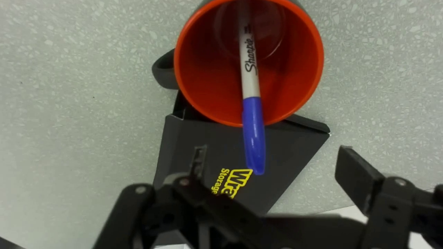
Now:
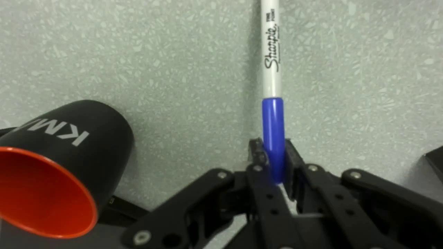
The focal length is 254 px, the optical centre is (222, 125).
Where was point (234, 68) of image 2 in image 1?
out of view
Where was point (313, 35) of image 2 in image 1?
out of view
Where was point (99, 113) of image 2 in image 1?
out of view
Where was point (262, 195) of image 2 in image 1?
on the gripper
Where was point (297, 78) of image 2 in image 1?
out of view
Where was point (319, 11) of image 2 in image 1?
out of view
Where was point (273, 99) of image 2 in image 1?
moved
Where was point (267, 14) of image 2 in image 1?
out of view
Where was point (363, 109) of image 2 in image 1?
out of view
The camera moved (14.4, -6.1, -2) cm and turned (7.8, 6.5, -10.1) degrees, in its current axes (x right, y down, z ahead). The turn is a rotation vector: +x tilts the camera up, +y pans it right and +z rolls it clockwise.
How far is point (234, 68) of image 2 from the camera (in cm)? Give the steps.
Same point in image 1: out of view, so can't triangulate
Depth ≈ 20.2 cm
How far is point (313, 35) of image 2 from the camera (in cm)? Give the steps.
Same point in image 1: out of view, so can't triangulate
Depth ≈ 18.4 cm
